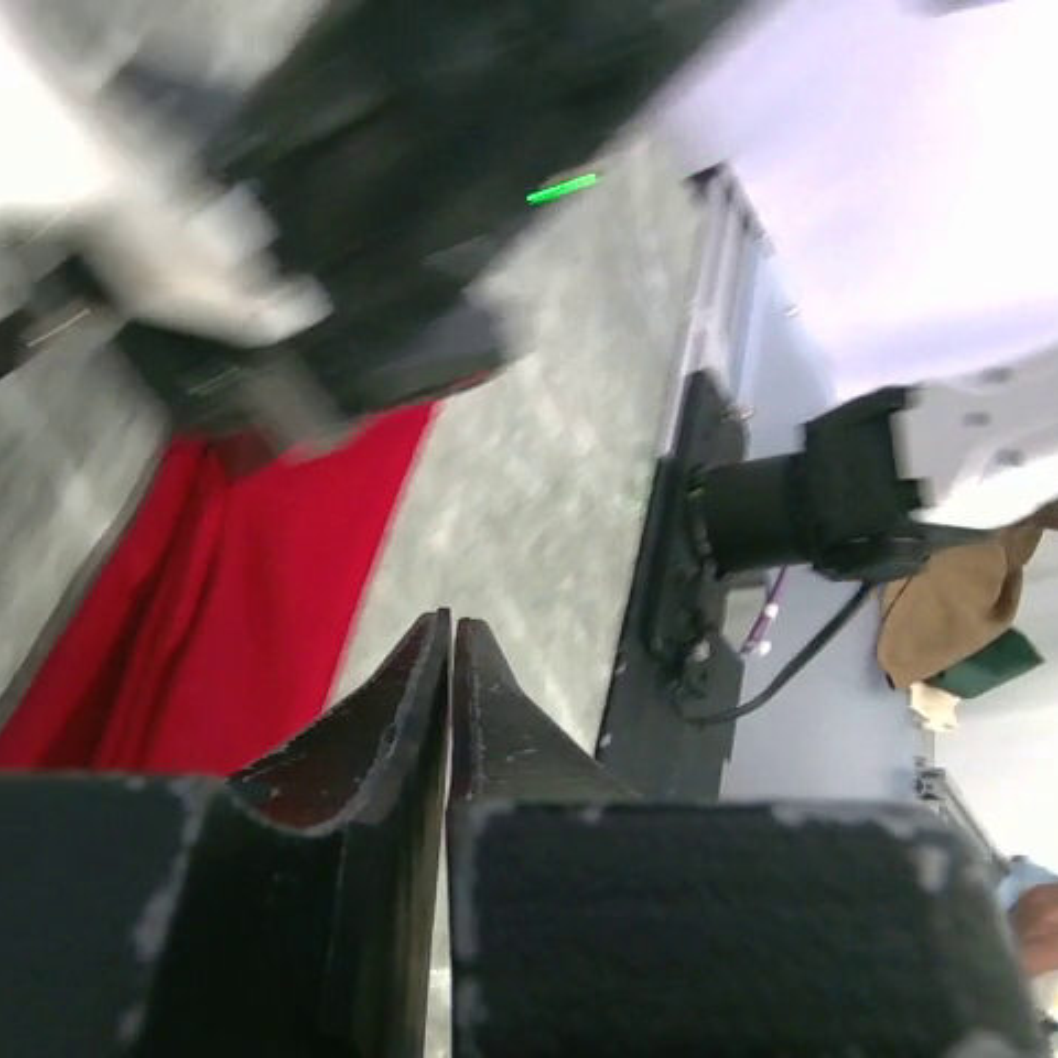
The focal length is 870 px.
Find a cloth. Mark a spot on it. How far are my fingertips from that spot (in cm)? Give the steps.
Where the fingertips would meet: at (452, 637), depth ≈ 14.9 cm
Cloth: at (197, 655), depth ≈ 23.9 cm
Forward = object depth - fingertip depth = 23.9 - 14.9 = 9.0 cm
Right of the fingertips ≈ -7.4 cm
Down from the fingertips ≈ 1.6 cm
Distance = √(forward² + right² + down²) = √(9.0² + (-7.4)² + 1.6²) = 11.8 cm
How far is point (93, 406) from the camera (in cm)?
23.8
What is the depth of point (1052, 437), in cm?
33.7
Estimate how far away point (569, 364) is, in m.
0.434
